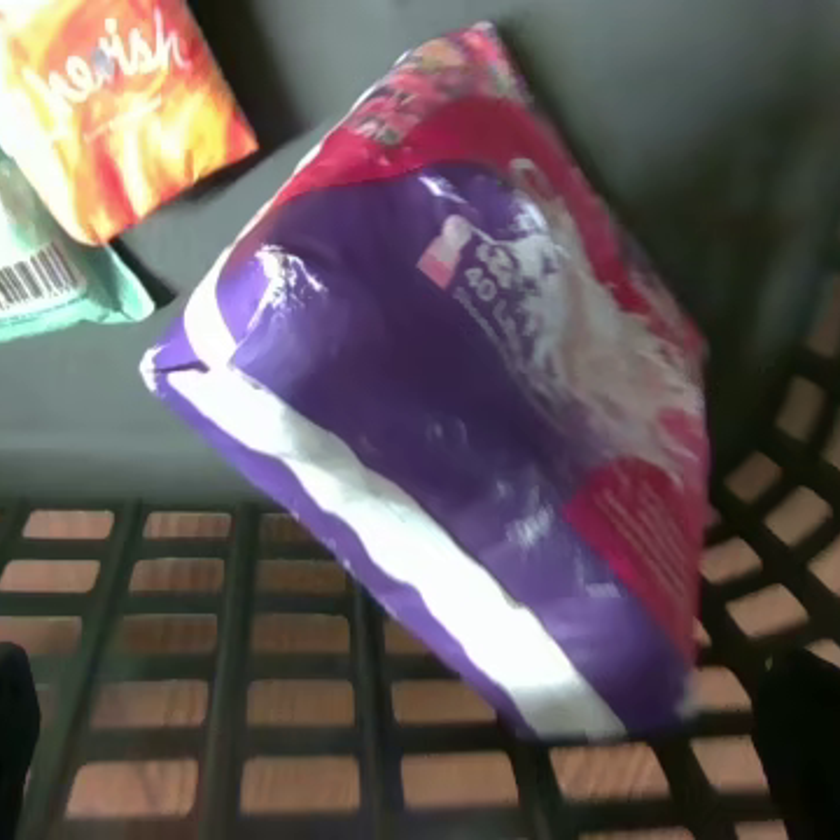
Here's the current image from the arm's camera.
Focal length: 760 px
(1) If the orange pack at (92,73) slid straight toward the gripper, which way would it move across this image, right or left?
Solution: right
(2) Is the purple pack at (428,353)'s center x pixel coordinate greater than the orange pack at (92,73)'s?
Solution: yes
